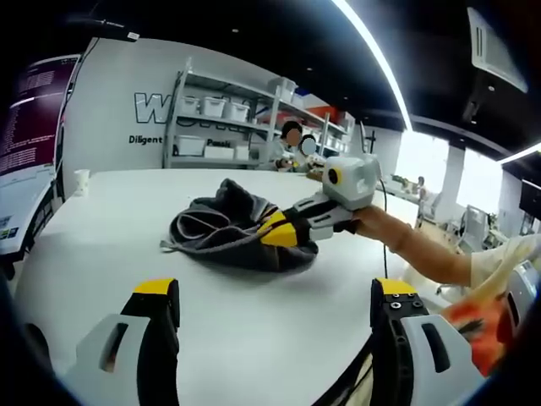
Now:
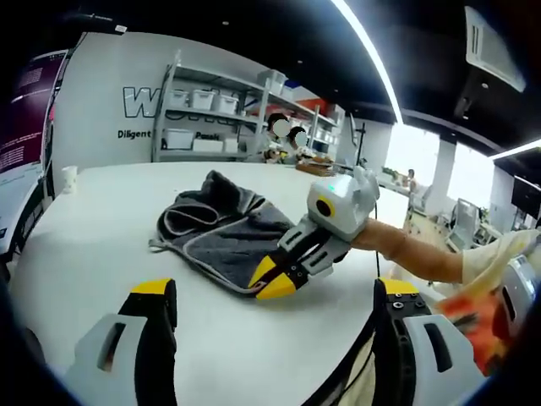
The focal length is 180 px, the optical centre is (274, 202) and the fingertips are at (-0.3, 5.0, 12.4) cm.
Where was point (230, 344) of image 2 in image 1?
[236, 344]
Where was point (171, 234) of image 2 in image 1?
[182, 237]
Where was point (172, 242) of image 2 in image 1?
[183, 244]
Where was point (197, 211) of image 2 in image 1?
[209, 218]
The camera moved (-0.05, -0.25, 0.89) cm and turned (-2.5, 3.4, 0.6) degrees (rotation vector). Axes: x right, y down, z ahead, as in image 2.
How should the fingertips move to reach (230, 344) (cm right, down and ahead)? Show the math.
In image 1: (236, 344)
Lens distortion: too large to triangulate
Estimated depth ≈ 13.8 cm
Right of the camera ≈ -4.5 cm
Down from the camera ≈ 14.6 cm
From the fingertips = (right, down, depth) - fingertips = (-4.5, 14.6, 13.8) - (-0.3, 5.0, 12.4) = (-4.2, 9.6, 1.4) cm
Is that point where the fingertips would close? no
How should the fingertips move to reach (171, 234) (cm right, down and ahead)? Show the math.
In image 1: (182, 237)
Lens distortion: too large to triangulate
Estimated depth ≈ 28.0 cm
Right of the camera ≈ -18.4 cm
Down from the camera ≈ 5.8 cm
From the fingertips = (right, down, depth) - fingertips = (-18.4, 5.8, 28.0) - (-0.3, 5.0, 12.4) = (-18.1, 0.8, 15.6) cm
Is that point where the fingertips would close? no
